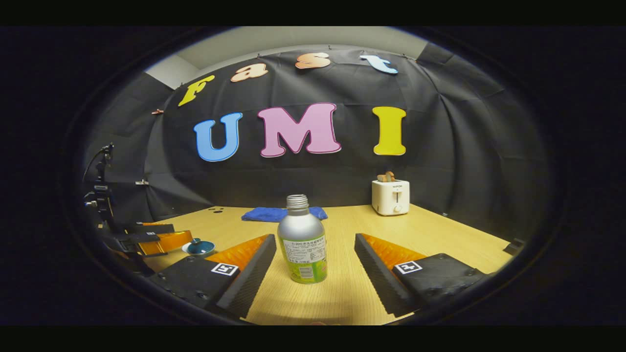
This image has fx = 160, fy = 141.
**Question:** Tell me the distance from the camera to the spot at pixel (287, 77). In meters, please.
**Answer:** 0.655

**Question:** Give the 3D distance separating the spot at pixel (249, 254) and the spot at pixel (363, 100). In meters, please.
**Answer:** 0.820

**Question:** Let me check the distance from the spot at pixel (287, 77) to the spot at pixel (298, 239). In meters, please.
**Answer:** 0.894

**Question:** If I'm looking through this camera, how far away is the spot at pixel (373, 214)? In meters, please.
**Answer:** 0.587

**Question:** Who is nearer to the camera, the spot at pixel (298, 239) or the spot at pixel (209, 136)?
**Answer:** spot at pixel (298, 239)

